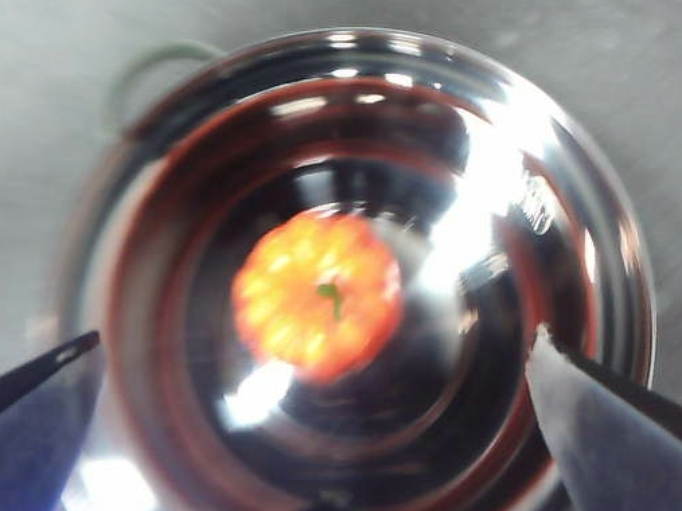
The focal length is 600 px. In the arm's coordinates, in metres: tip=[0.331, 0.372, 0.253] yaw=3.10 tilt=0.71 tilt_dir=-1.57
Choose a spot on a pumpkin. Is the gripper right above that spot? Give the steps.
Pumpkin: at (318, 293)
Where the gripper would land: (329, 405)
Offset right in the picture ≈ -0.005 m
Offset up in the picture ≈ 0.043 m
Picture right, in the arm's axes = (cos(yaw), sin(yaw)) = (cos(3.10), sin(3.10)) = (-0.999, 0.042)
Picture up, in the arm's axes = (-sin(yaw), cos(yaw)) = (-0.042, -0.999)
Move = offset right · picture right + offset up · picture up = -0.005 · (-0.999, 0.042) + 0.043 · (-0.042, -0.999) = (0.003, -0.043) m
Target = tip + move = (0.331, 0.372) + (0.003, -0.043) = (0.334, 0.329) m
Length of the move = √(0.003² + (-0.043)²) = 0.043 m
Lined up (within 0.02 m)? 0.043 ≥ 0.02, so no
